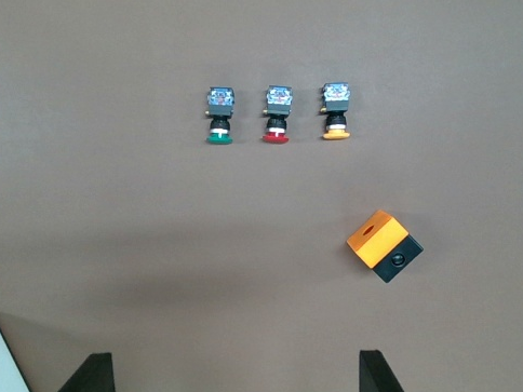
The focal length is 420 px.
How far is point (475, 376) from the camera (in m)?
0.688
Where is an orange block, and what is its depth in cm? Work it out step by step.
Position in the image: (380, 232)
Opposite edges: (357, 255), (396, 220)
Size in pixels = sqrt((396 - 357)^2 + (255 - 220)^2) = 52 px
Real size: about 7.1 cm
Depth = focal length * real size / size in pixels = 420 * 7.1 / 52 = 57.3 cm
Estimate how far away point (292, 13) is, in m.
0.609
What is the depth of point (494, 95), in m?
0.621
